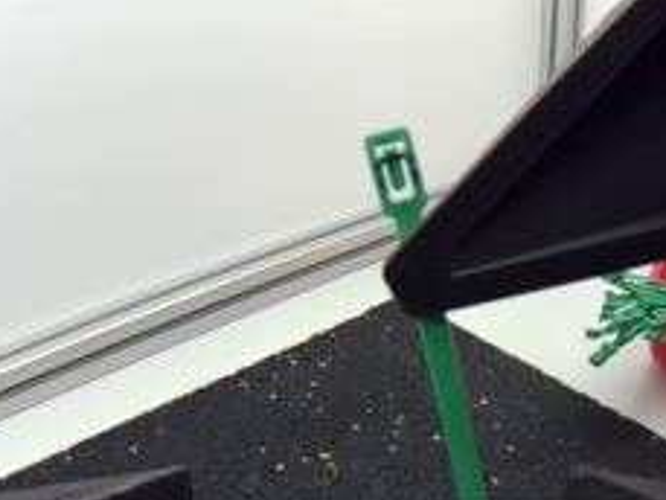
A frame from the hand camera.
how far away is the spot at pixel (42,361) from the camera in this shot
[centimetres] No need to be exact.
46 centimetres.
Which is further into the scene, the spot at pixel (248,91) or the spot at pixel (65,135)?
The spot at pixel (248,91).
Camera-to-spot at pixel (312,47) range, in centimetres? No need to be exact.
59 centimetres.
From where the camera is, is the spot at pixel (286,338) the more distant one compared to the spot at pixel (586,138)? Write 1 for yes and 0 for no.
1
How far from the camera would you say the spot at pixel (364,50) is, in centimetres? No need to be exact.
63 centimetres.
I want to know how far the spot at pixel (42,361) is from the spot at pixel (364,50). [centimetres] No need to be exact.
41 centimetres.
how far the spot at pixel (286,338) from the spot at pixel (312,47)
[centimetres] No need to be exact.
26 centimetres.
